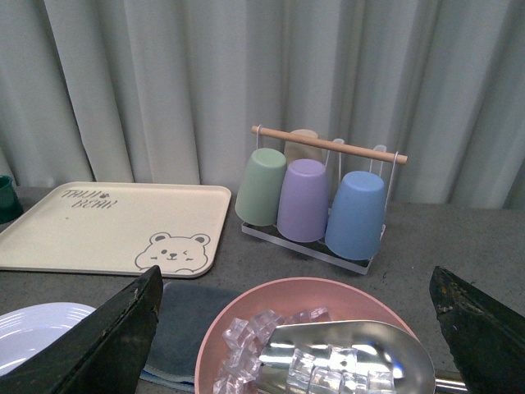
### The plate at <29, 328> should sit in the middle of the final image. Adding canvas is not allowed, only trimming: which side, left or right?
Right.

### Would nudging the camera rightward bring the plate at <29, 328> closer to the middle of the view?
No.

